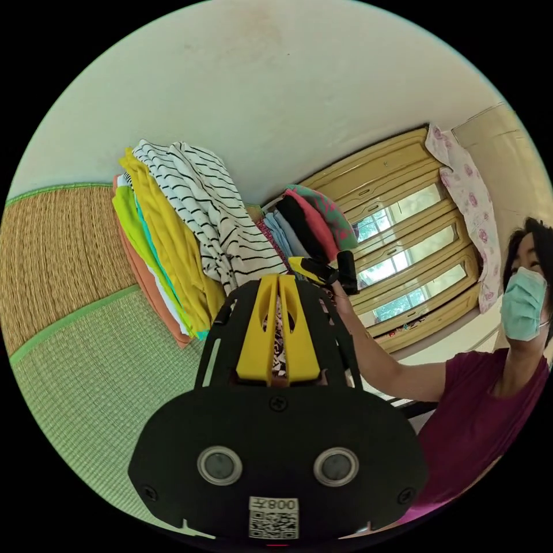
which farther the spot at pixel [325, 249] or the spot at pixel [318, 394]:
the spot at pixel [325, 249]
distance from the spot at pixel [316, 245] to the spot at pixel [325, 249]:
0.037 m
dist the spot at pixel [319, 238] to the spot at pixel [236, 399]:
0.598 m
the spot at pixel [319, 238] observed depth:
0.584 m
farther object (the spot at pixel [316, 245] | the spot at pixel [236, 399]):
the spot at pixel [316, 245]
